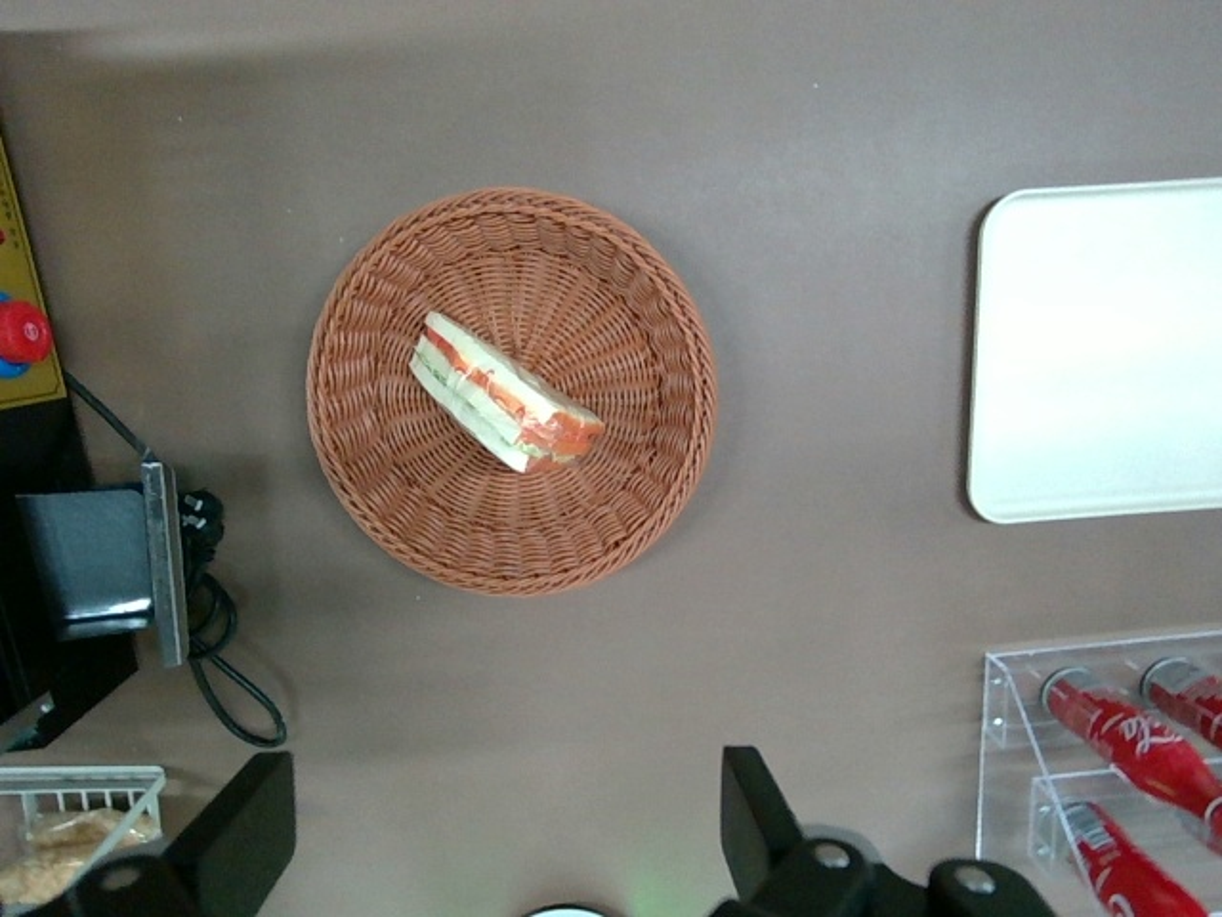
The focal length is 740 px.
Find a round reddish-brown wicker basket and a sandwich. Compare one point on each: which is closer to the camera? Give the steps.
Round reddish-brown wicker basket: at (382, 478), depth ≈ 56.8 cm
Sandwich: at (505, 394), depth ≈ 48.1 cm
Compare the depths: 48.1 < 56.8
Closer to the camera: sandwich
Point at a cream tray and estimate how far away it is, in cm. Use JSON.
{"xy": [1098, 354], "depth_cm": 59.3}
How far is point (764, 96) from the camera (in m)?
0.543
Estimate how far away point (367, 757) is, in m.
0.649
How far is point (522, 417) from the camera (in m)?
0.470
